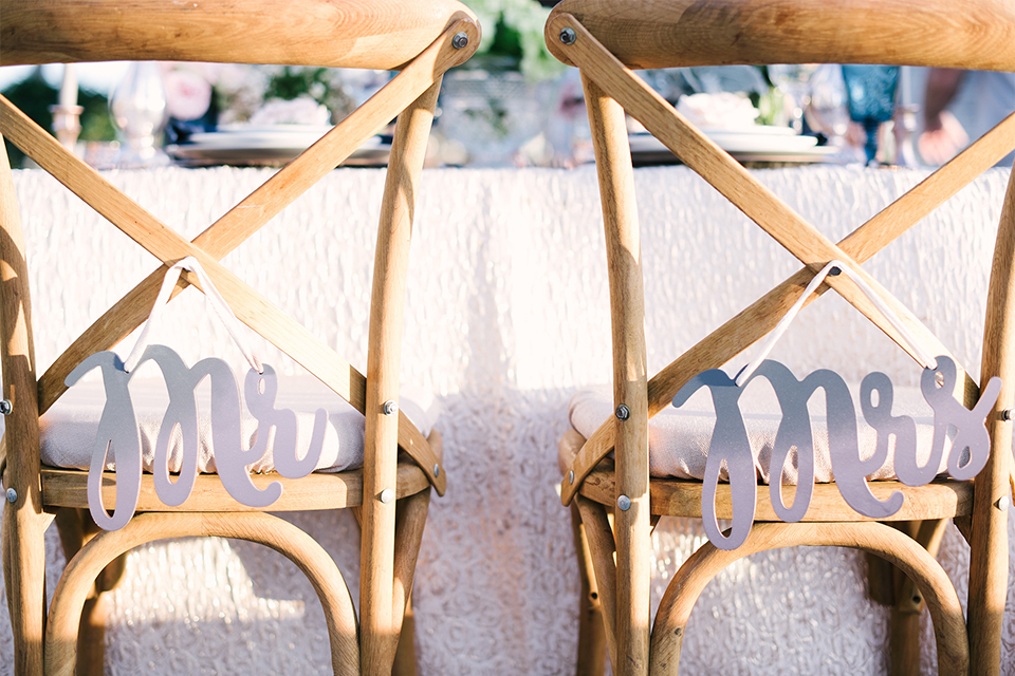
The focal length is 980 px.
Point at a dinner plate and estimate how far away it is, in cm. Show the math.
Position in the image: (266, 146)
Edges: (167, 146), (389, 146)
Span in pixels = 389 - 167 = 222 px
Actual span: about 29.3 cm
Distance from the camera = focal length * actual span / span in pixels = 980 * 29.3 / 222 = 129.3 cm
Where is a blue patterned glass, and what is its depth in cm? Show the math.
Position in the image: (870, 98)
Edges: (870, 66), (871, 160)
Span in pixels = sqrt((871 - 870)^2 + (160 - 66)^2) = 94 px
Actual span: about 14.1 cm
Distance from the camera = focal length * actual span / span in pixels = 980 * 14.1 / 94 = 147.0 cm
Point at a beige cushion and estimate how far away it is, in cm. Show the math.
Position in the image: (152, 402)
Edges: (0, 428), (431, 425)
Span in pixels = sqrt((431 - 0)^2 + (428 - 425)^2) = 431 px
Actual span: about 40.4 cm
Distance from the camera = focal length * actual span / span in pixels = 980 * 40.4 / 431 = 91.9 cm
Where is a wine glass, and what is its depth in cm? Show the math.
Position in the image: (140, 114)
Edges: (140, 61), (140, 167)
Span in pixels = 167 - 61 = 106 px
Actual span: about 15.6 cm
Distance from the camera = focal length * actual span / span in pixels = 980 * 15.6 / 106 = 144.2 cm
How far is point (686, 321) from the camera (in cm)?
131.3
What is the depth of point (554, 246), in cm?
128.9
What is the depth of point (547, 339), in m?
1.27
